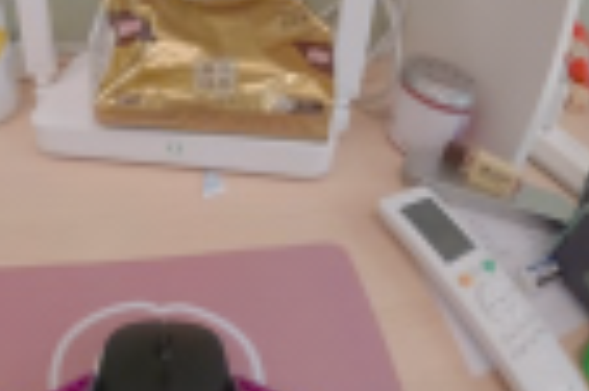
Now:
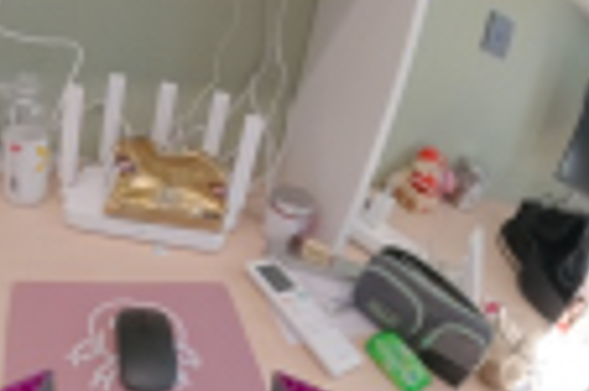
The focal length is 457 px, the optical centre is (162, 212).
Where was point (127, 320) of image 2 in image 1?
[119, 367]
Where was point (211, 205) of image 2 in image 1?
[304, 86]
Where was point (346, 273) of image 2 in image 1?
[534, 212]
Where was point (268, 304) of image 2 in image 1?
[429, 288]
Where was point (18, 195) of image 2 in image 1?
out of view
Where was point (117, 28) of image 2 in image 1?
out of view
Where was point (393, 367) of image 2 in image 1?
out of view
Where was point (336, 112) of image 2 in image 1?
out of view
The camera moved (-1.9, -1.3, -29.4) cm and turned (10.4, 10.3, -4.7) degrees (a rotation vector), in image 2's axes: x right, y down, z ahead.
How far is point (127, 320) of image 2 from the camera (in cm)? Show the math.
Match in image 1: (119, 367)
Lens distortion: too large to triangulate
Depth: about 46.6 cm
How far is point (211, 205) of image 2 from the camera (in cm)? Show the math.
Match in image 1: (304, 86)
Lens distortion: too large to triangulate
Depth: about 58.4 cm
